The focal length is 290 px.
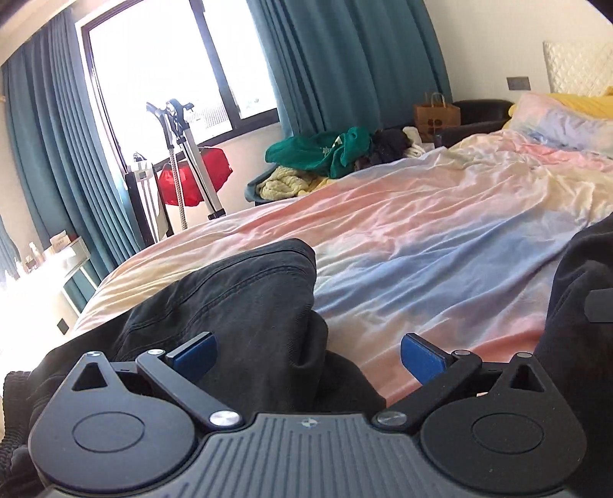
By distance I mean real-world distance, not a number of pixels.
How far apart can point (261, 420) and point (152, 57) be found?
2.208m

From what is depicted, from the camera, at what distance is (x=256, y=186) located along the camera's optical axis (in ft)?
4.796

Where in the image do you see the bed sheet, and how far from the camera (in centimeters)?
[422,238], 35.8 centimeters

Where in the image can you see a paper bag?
(437, 115)

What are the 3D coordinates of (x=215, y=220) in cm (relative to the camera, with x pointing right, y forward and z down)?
(-20.5, 59.6, -10.1)

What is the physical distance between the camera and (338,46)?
4.539ft

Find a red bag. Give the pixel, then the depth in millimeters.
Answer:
(218, 167), 1312 millimeters

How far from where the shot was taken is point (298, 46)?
1.336 m

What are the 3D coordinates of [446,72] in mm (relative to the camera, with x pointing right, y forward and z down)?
(1014, 1580, -1447)

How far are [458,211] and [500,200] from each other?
0.263ft

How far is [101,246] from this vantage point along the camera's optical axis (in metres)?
1.505

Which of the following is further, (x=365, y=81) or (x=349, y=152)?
(x=365, y=81)

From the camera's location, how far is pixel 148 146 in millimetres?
1611

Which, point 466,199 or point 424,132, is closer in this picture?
point 466,199

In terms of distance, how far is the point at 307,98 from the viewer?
1.502 metres

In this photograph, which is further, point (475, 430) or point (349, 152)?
point (349, 152)

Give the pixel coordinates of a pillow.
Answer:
(556,123)

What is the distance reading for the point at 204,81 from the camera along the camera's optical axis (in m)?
1.498

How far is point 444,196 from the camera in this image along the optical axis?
444 millimetres

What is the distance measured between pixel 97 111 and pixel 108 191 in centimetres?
58.1

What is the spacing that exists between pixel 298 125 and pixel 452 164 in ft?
4.059
